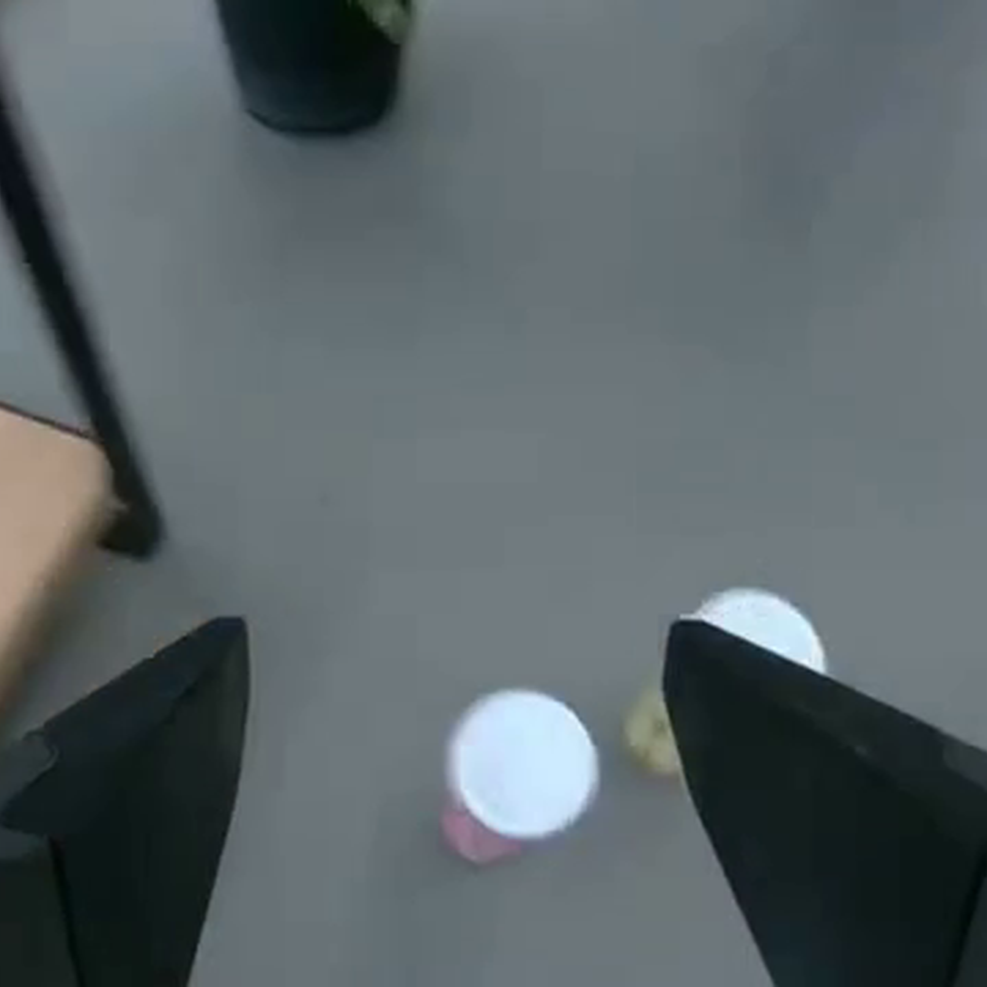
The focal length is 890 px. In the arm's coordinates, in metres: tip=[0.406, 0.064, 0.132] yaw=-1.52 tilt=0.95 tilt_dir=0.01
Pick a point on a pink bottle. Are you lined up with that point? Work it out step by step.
Pink bottle: pixel (516, 769)
Going straight down, the gripper lands at: (397, 880)
Gap right in the image ≈ 0.019 m
Gap up in the image ≈ 0.008 m
Image right, in the arm's axes = (cos(yaw), sin(yaw)) = (cos(-1.52), sin(-1.52)) = (0.051, -0.999)
Image up, in the arm's axes = (-sin(yaw), cos(yaw)) = (0.999, 0.051)
Move = gap right × image right + gap up × image up = 0.019 × (0.051, -0.999) + 0.008 × (0.999, 0.051) = (0.009, -0.019) m
Target = tip + move = (0.406, 0.064) + (0.009, -0.019) = (0.415, 0.045) m
Distance to move = √(0.009² + (-0.019)²) = 0.021 m
Lined up (within 0.02 m)? 0.021 ≥ 0.02, so no
